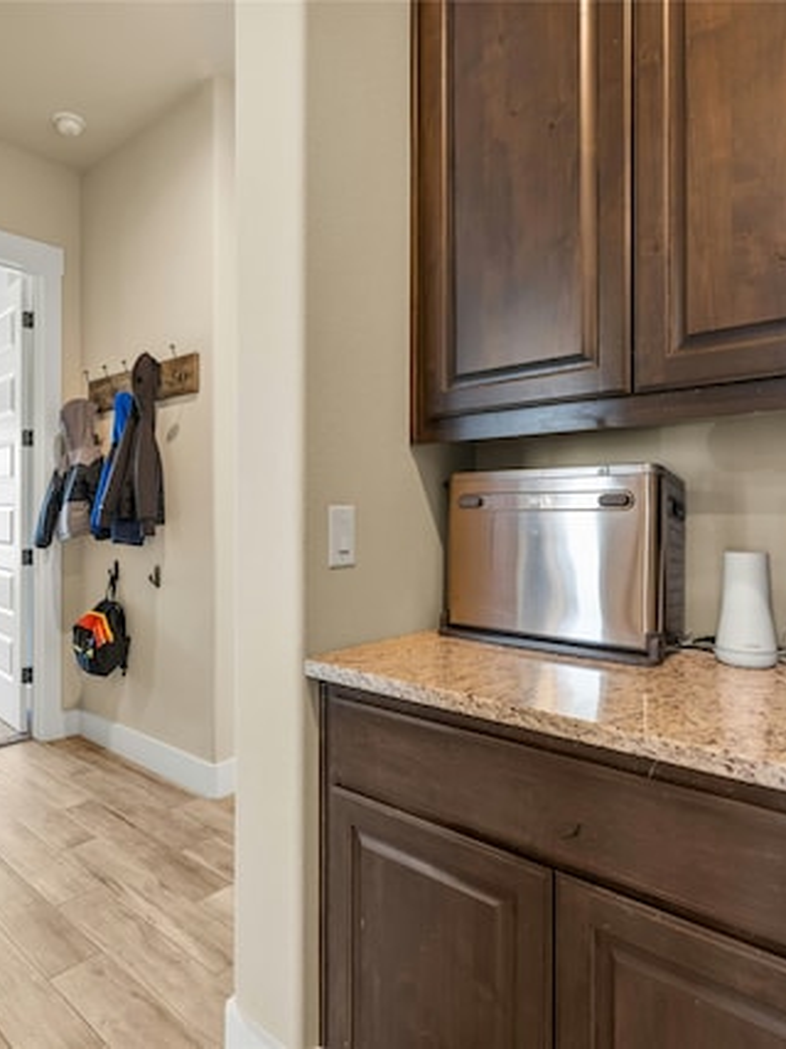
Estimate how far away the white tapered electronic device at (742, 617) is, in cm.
118.7
